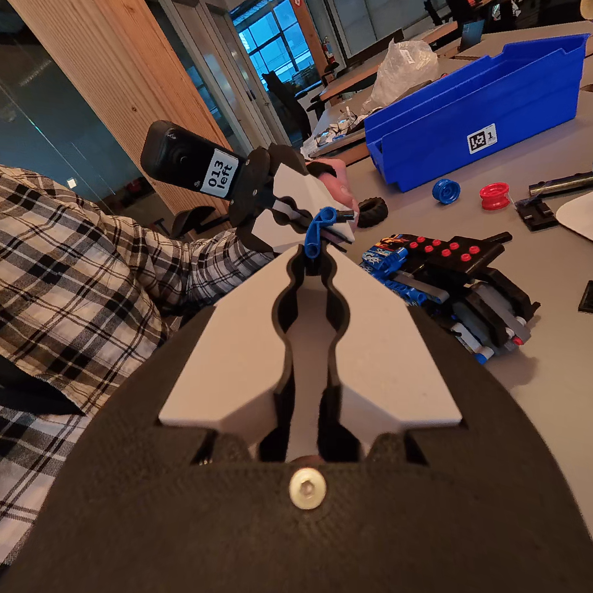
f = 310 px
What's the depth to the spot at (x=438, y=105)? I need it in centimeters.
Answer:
Close to 57.4 centimeters.
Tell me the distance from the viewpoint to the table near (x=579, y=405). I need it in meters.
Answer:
It's roughly 0.183 meters from the lens.
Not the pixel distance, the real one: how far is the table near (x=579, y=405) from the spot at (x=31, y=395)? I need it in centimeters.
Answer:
38.3 centimeters
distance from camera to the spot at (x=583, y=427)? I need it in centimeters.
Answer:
Looks like 17.5 centimeters.
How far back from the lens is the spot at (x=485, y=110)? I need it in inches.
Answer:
The spot at (x=485, y=110) sits about 16.2 inches away.
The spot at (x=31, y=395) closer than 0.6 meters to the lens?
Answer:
Yes
